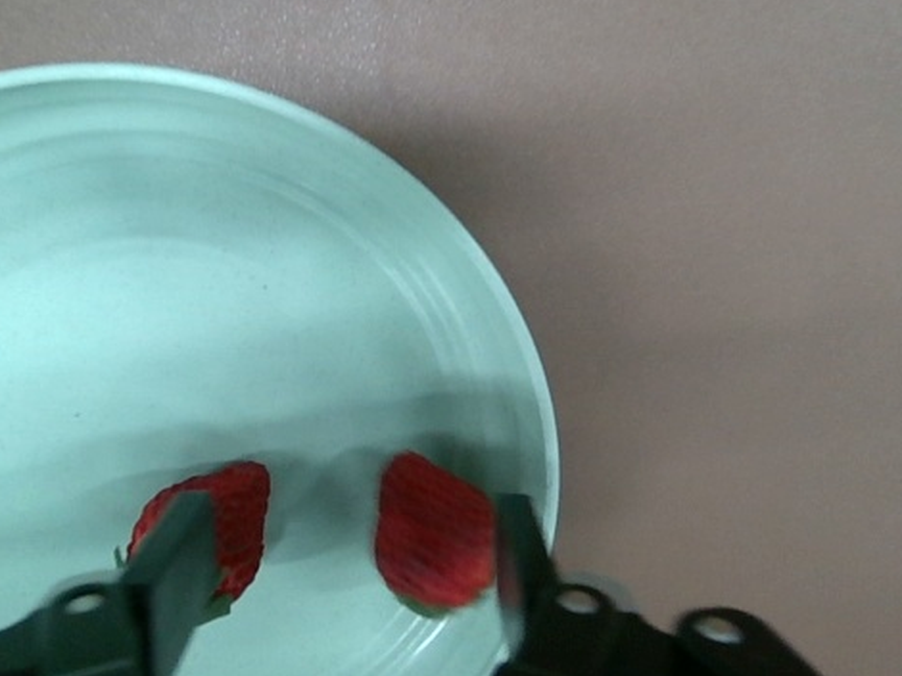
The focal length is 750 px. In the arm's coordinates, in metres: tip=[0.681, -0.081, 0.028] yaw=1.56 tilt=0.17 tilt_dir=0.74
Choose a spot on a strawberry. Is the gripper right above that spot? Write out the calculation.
Strawberry: pixel (434, 521)
Going straight down, the gripper lands at: (346, 461)
Error right in the picture ≈ 0.020 m
Error up in the picture ≈ -0.005 m
Picture right, in the arm's axes = (cos(yaw), sin(yaw)) = (cos(1.56), sin(1.56)) = (0.011, 1.000)
Picture up, in the arm's axes = (-sin(yaw), cos(yaw)) = (-1.000, 0.011)
Move = error right · picture right + error up · picture up = 0.020 · (0.011, 1.000) + (-0.005) · (-1.000, 0.011) = (0.005, 0.020) m
Target = tip + move = (0.681, -0.081) + (0.005, 0.020) = (0.686, -0.061) m
Length of the move = √(0.005² + 0.020²) = 0.021 m
Lined up (within 0.02 m)? 0.021 ≥ 0.02, so no
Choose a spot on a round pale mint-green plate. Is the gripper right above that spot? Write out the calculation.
Round pale mint-green plate: pixel (75, 287)
Going straight down, the gripper lands at: (346, 461)
Error right in the picture ≈ -0.064 m
Error up in the picture ≈ 0.050 m
Picture right, in the arm's axes = (cos(yaw), sin(yaw)) = (cos(1.56), sin(1.56)) = (0.011, 1.000)
Picture up, in the arm's axes = (-sin(yaw), cos(yaw)) = (-1.000, 0.011)
Move = error right · picture right + error up · picture up = -0.064 · (0.011, 1.000) + 0.050 · (-1.000, 0.011) = (-0.051, -0.063) m
Target = tip + move = (0.681, -0.081) + (-0.051, -0.063) = (0.630, -0.144) m
Length of the move = √((-0.051)² + (-0.063)²) = 0.081 m
Lined up (within 0.02 m)? 0.081 ≥ 0.02, so no
